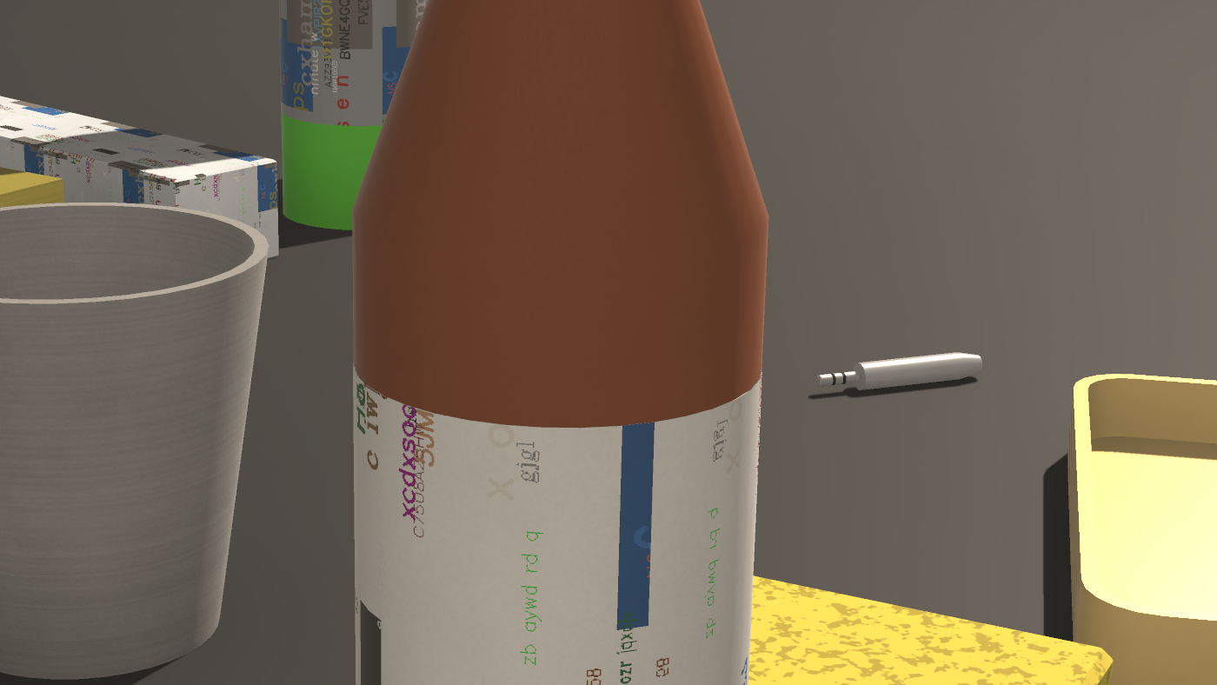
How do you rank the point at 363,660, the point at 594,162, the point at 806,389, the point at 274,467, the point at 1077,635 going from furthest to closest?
the point at 806,389 > the point at 274,467 > the point at 1077,635 > the point at 363,660 > the point at 594,162

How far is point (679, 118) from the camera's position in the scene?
314 mm

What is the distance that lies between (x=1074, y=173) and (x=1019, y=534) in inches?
17.09

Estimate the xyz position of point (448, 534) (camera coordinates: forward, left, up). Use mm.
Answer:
(322, 22, -27)

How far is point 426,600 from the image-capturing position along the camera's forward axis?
0.327m

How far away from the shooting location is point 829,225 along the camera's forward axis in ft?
2.952

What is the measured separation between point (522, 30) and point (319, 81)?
0.563 m

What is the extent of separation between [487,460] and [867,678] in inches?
5.42

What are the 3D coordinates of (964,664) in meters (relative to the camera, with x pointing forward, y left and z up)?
(0.436, -0.067, -0.060)

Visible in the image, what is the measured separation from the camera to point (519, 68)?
30.9cm

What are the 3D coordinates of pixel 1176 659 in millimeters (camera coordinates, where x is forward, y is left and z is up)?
(496, -122, -68)

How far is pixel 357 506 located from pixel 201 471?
0.164 m

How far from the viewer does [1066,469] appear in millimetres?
640

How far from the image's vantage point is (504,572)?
320mm

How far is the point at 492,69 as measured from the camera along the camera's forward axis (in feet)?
1.016

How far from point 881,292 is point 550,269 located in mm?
513

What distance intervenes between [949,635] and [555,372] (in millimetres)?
164

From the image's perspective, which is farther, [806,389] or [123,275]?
[806,389]

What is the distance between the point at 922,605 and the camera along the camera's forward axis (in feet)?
1.797

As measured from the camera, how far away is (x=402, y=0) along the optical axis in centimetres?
85.6

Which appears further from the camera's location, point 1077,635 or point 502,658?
point 1077,635

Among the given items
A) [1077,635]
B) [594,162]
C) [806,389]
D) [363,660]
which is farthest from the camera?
[806,389]
